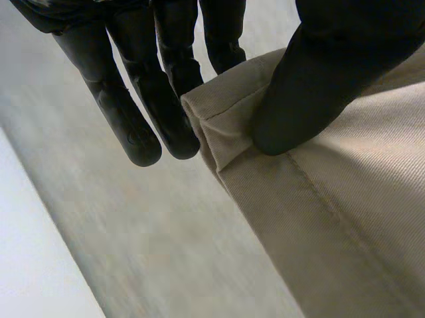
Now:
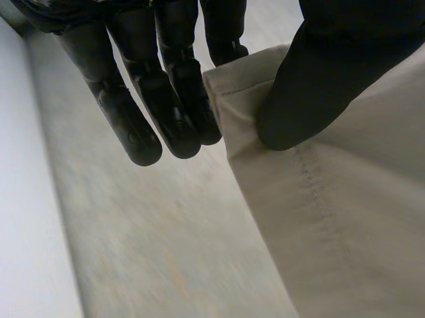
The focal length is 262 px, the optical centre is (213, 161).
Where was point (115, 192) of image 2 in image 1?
[67, 125]
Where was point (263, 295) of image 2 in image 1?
[199, 199]
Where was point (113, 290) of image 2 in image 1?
[79, 206]
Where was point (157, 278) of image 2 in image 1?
[116, 194]
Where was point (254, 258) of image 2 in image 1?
[193, 174]
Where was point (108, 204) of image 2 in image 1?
[61, 136]
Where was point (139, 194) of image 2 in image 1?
[90, 127]
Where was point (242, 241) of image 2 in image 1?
[183, 162]
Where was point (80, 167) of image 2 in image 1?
[23, 101]
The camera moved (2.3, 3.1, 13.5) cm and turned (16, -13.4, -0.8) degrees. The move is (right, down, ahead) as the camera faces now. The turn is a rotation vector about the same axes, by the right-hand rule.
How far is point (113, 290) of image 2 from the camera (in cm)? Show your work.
Match in image 1: (79, 206)
Lens distortion: small
Without the rotation = (79, 206) rotated by (-16, 13.4, 0.8) degrees = (140, 278)
Shift in x = 140 - 113 = 27 px
Pixels from centre = 140 - 213 = -73 px
Depth = (focal length * move right - pixels from centre * move ahead) / shift = (262 * 2.3 - (-73) * 13.5) / 27 = (602.6 - (-985.5)) / 27 = 1588.1 / 27 = 58.8 cm
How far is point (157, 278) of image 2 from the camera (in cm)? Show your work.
Match in image 1: (116, 194)
Lens distortion: small
Without the rotation = (116, 194) rotated by (-16, 13.4, 0.8) degrees = (176, 268)
Shift in x = 176 - 157 = 19 px
Pixels from centre = 176 - 213 = -37 px
Depth = (focal length * move right - pixels from centre * move ahead) / shift = (262 * 2.3 - (-37) * 13.5) / 19 = (602.6 - (-499.5)) / 19 = 1102.1 / 19 = 58.0 cm
